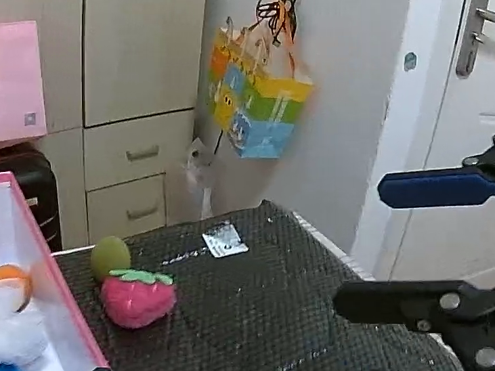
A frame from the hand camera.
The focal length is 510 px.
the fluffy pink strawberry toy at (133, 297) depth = 42.4 cm.
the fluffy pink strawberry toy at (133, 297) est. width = 6.5 cm.
